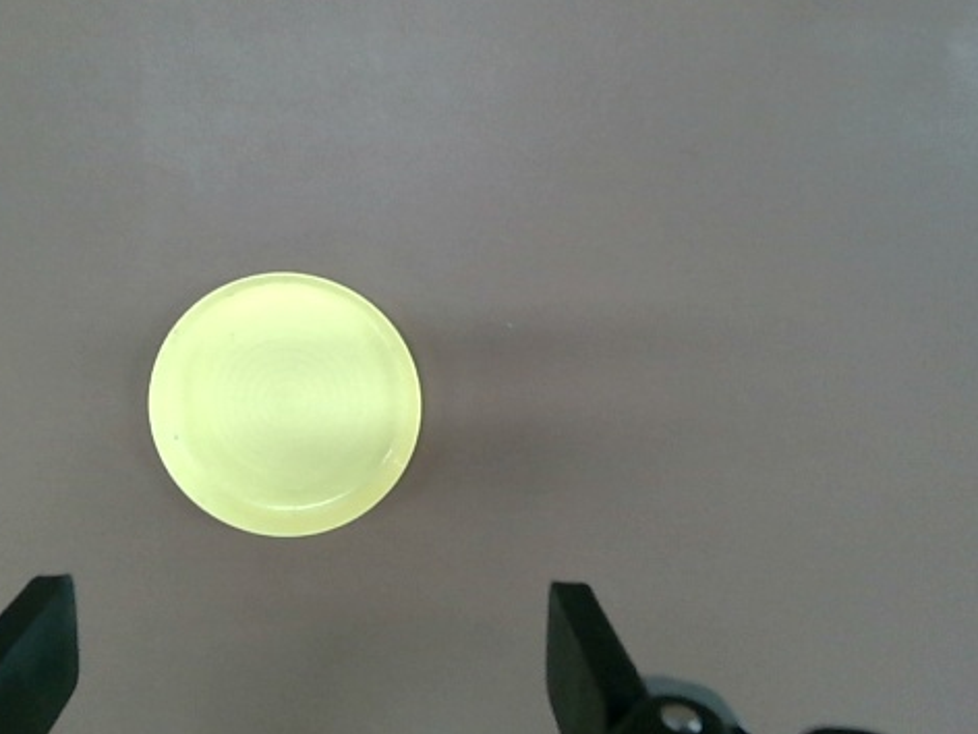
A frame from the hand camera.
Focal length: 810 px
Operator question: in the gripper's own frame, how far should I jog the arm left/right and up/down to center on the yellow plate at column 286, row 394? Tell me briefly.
It's 45 mm left and 48 mm down.
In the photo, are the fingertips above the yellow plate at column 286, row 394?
No.
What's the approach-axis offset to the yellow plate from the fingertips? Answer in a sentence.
The forward distance from the fingertips along the approach axis to the yellow plate is 392 mm.
